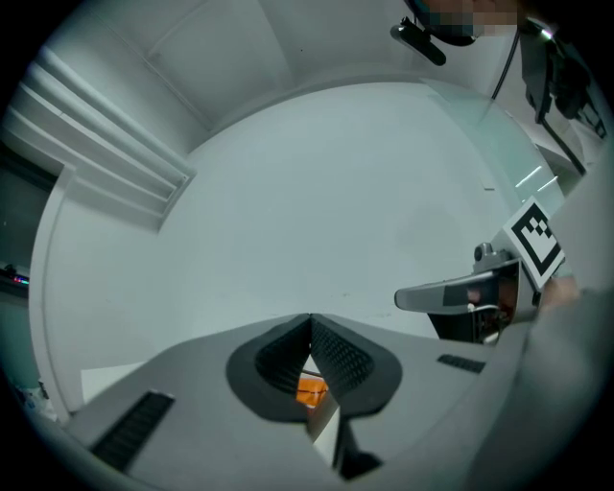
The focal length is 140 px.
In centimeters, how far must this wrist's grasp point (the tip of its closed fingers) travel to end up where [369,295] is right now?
39.4

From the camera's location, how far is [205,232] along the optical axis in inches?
27.16

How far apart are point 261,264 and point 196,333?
53.4cm

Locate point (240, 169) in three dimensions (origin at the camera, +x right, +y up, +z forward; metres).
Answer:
(-0.391, 0.439, 0.747)

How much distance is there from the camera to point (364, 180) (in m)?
0.538

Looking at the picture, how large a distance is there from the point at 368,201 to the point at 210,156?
1173 mm

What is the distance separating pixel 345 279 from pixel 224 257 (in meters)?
0.538

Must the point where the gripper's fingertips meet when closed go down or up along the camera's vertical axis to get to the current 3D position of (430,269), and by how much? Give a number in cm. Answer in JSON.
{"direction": "down", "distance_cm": 3.3}

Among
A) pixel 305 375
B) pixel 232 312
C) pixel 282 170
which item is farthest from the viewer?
pixel 282 170

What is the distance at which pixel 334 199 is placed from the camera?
549 mm

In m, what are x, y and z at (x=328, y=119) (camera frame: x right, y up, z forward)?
(0.124, 0.732, 0.687)

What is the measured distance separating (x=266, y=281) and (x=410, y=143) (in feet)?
2.992

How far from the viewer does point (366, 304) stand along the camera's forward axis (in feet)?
1.409

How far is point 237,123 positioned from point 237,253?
117.2 cm

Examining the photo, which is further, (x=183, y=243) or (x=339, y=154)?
(x=183, y=243)

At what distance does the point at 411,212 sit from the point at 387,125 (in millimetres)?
535

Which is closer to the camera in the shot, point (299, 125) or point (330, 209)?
point (330, 209)

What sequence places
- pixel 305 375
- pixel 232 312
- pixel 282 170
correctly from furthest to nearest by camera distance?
pixel 282 170
pixel 232 312
pixel 305 375

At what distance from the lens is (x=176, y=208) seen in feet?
2.806

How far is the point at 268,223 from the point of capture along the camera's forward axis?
1.962 ft

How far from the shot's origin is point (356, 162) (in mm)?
569

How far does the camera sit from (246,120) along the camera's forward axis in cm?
92.6

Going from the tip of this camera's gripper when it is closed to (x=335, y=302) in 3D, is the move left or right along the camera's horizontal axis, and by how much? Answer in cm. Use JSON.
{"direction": "right", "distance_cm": 8.5}

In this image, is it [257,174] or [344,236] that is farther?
[257,174]

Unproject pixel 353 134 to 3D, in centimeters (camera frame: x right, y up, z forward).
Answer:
(23.4, 55.7, 61.3)

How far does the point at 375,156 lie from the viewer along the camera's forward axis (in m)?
0.554

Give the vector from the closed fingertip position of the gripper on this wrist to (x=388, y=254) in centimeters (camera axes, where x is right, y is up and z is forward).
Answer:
(26.3, 1.9, 34.0)
